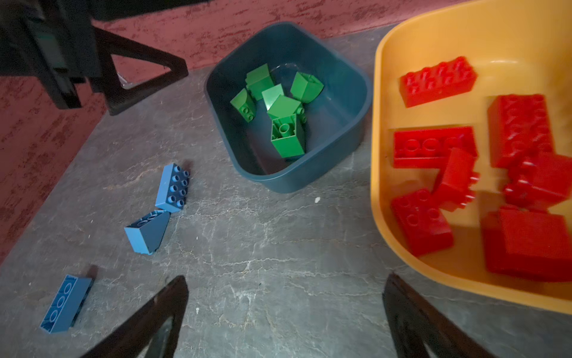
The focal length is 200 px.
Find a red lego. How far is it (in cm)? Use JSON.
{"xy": [445, 80], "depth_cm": 21.4}
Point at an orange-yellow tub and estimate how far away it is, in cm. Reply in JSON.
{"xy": [513, 36], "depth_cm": 20.0}
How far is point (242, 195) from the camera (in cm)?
27.7
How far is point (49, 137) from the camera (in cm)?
52.2
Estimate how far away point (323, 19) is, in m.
0.362
